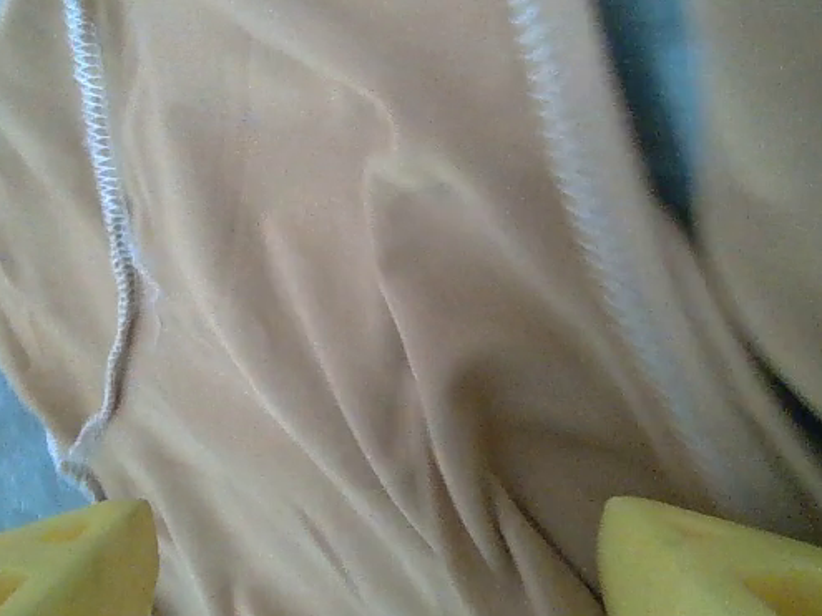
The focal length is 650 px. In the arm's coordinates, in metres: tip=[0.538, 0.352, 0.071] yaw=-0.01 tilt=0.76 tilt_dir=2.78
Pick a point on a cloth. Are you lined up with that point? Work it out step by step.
Cloth: at (430, 331)
Spot straight below the gripper: (473, 464)
Offset right in the image ~ -0.009 m
Offset up in the image ~ 0.023 m
Image right, in the arm's axes = (cos(yaw), sin(yaw)) = (cos(-0.01), sin(-0.01)) = (1.000, -0.010)
Image up, in the arm's axes = (-sin(yaw), cos(yaw)) = (0.010, 1.000)
Move = offset right * image right + offset up * image up = -0.009 * (1.000, -0.010) + 0.023 * (0.010, 1.000) = (-0.009, 0.023) m
New position = tip + move = (0.538, 0.352) + (-0.009, 0.023) = (0.529, 0.375) m
Length of the move = sqrt((-0.009)**2 + 0.023**2) = 0.025 m
Lined up (within 0.02 m)? 0.025 >= 0.02, so no
